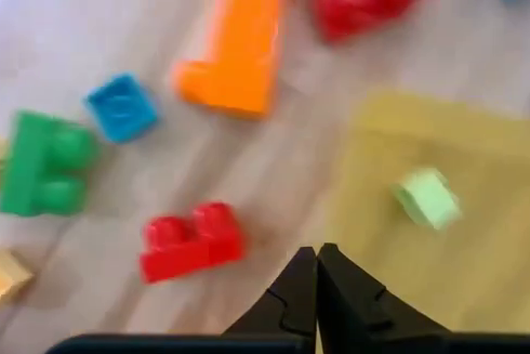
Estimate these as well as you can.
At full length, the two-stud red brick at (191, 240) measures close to 6 cm.
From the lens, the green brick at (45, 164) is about 21 cm away.
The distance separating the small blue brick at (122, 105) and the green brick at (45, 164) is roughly 6 cm.
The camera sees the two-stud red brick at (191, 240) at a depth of 23 cm.
